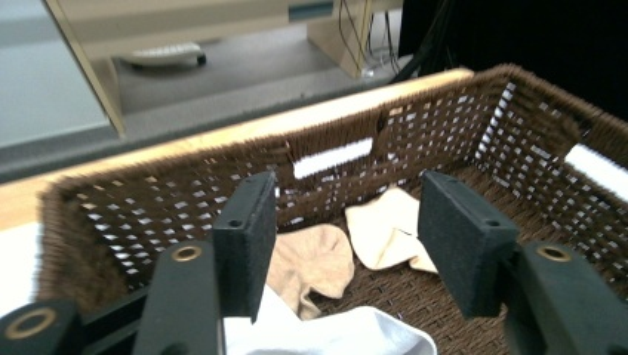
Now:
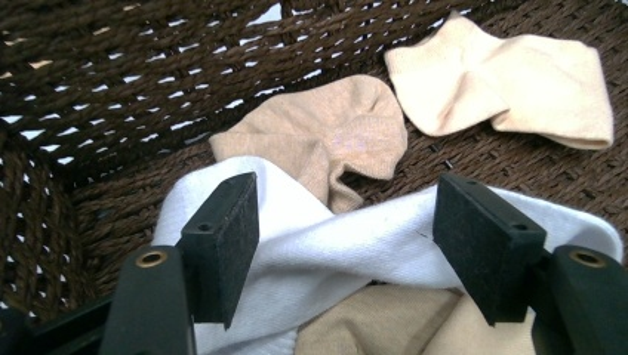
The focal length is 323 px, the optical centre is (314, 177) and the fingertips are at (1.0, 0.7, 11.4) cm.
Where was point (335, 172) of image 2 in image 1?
[304, 292]
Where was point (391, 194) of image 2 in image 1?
[341, 308]
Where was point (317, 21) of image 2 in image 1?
[300, 196]
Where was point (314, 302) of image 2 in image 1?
out of view
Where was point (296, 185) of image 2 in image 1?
[280, 300]
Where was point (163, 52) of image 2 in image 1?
[205, 201]
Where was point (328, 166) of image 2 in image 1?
[299, 287]
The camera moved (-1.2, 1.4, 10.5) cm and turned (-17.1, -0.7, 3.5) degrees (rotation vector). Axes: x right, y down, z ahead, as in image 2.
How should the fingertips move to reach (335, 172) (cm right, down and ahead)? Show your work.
In image 1: (304, 292)
Lens distortion: small
With the camera's turn undone = (304, 292) rotated by (17.1, 0.7, -3.5) degrees = (312, 191)
Disparity in x = 312 − 335 = -23 px
Pixels from centre = 312 − 314 = -2 px
Depth = (focal length × move right − pixels from centre × move ahead) ÷ disparity = (323 × (-1.2) − (-2) × 10.5) ÷ (-23) = (-387.6 − (-21)) ÷ (-23) = -366.6 ÷ (-23) = 15.9 cm
Right of the camera = (x − centre x) × depth ÷ focal length = (335 − 314) × 15.9 ÷ 323 = 1.0 cm
Down from the camera = (y − centre y) × depth ÷ focal length = (172 − 177) × 15.9 ÷ 323 = -0.2 cm
From the fingertips = (right, down, depth) − fingertips = (1.0, -0.2, 15.9) − (1.0, 0.7, 11.4) = (0.0, -0.9, 4.5) cm
If I closed now, would that point be between the fingertips? no
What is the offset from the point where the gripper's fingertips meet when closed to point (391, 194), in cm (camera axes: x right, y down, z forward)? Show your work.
In image 1: (341, 308)
Lens distortion: small
With the camera's turn undone = (341, 308) rotated by (17.1, 0.7, -3.5) degrees = (348, 203)
Disparity in x = 348 − 391 = -43 px
Pixels from centre = 348 − 314 = 34 px
Depth = (focal length × move right − pixels from centre × move ahead) ÷ disparity = (323 × (-1.2) − 34 × 10.5) ÷ (-43) = (-387.6 − 357) ÷ (-43) = -744.6 ÷ (-43) = 17.3 cm
Right of the camera = (x − centre x) × depth ÷ focal length = (391 − 314) × 17.3 ÷ 323 = 4.1 cm
Down from the camera = (y − centre y) × depth ÷ focal length = (194 − 177) × 17.3 ÷ 323 = 0.9 cm
From the fingertips = (right, down, depth) − fingertips = (4.1, 0.9, 17.3) − (1.0, 0.7, 11.4) = (3.1, 0.2, 5.9) cm
If I closed now, would that point be between the fingertips? no
